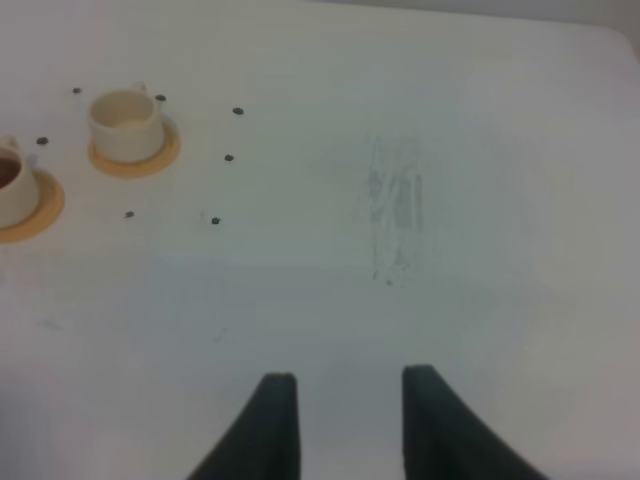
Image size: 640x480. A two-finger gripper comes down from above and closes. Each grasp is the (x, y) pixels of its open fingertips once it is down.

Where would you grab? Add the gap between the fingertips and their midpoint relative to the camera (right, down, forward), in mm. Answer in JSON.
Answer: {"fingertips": [[80, 147], [178, 129]], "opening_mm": 74, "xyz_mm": [-146, -82, 471]}

